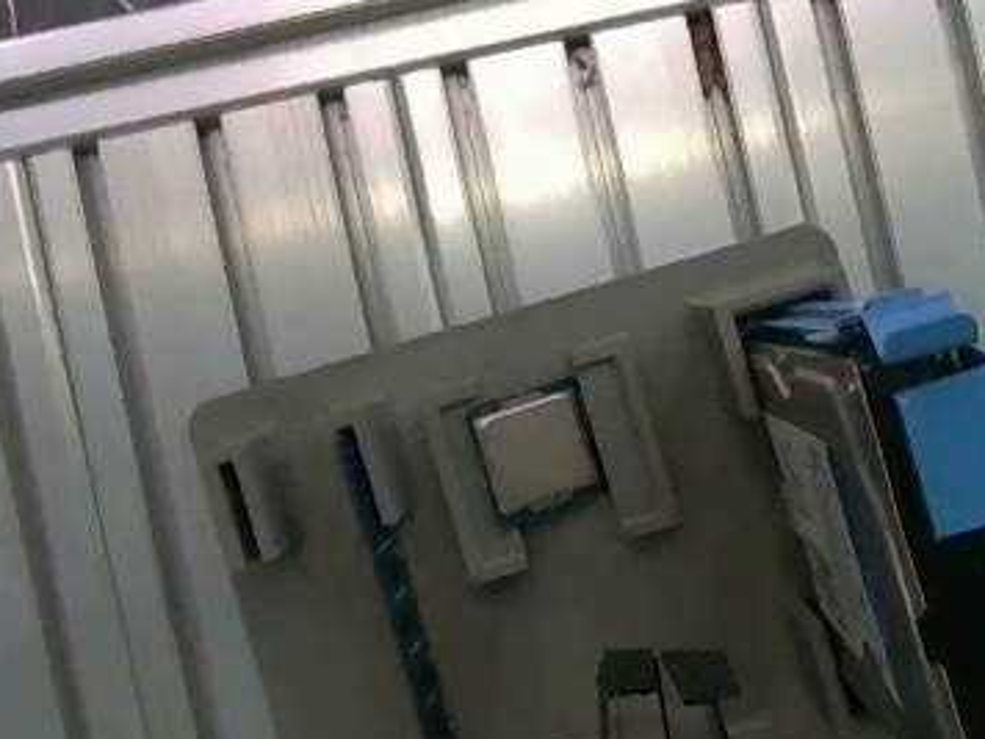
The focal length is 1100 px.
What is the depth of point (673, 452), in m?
0.34
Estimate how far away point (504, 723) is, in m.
0.33
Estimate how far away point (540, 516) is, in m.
0.34
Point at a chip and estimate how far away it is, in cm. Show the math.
Pixel: (535, 452)
Edge pixels: (520, 400), (552, 506)
Size in pixels = √((552 − 520)² + (506 − 400)²) = 111 px
True size ≈ 3.3 cm
Distance from the camera = focal length × true size ÷ size in pixels = 1100 × 3.3 ÷ 111 = 32.7 cm
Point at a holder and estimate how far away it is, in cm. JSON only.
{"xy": [308, 463], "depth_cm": 33.5}
